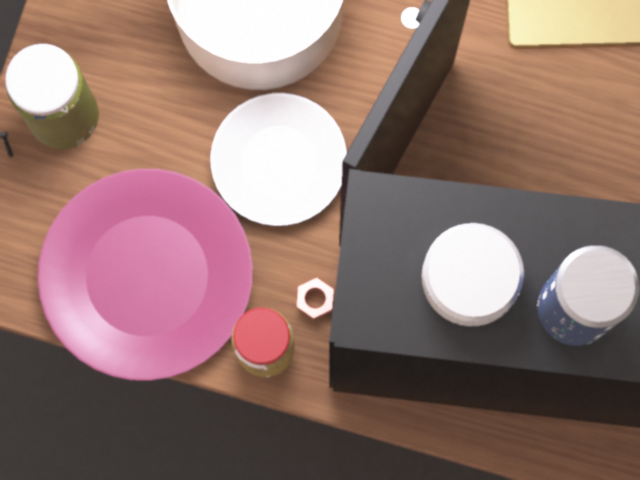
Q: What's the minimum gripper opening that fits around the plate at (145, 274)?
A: 0.24 m
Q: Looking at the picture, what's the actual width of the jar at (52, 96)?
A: 0.08 m
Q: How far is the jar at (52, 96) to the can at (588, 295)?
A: 0.68 m
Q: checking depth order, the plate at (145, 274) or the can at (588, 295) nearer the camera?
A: The can
